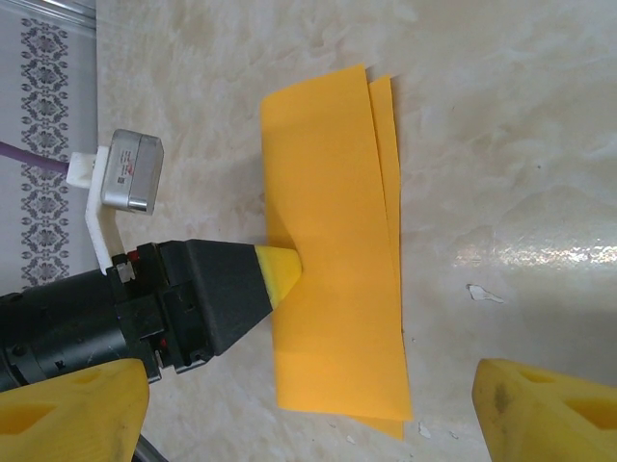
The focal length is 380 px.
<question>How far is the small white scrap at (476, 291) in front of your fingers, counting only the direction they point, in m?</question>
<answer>Roughly 0.075m.</answer>
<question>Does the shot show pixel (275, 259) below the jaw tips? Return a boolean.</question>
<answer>False.</answer>
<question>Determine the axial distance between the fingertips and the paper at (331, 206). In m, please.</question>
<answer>Roughly 0.144m.</answer>
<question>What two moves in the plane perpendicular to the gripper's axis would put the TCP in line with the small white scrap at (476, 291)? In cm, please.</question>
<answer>Right: 7.6cm and down: 2.5cm.</answer>
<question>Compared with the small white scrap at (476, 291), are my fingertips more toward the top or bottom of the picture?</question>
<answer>Bottom.</answer>
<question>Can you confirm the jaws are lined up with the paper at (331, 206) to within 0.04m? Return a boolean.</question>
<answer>True</answer>
